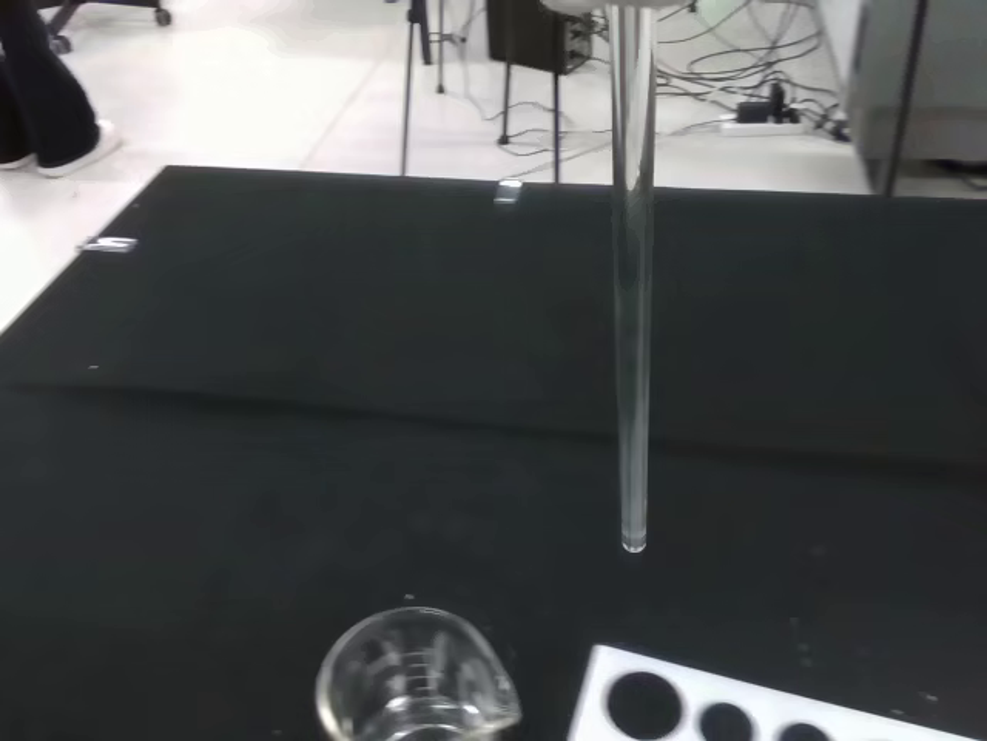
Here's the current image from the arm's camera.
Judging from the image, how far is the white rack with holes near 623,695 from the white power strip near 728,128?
247.2 centimetres.
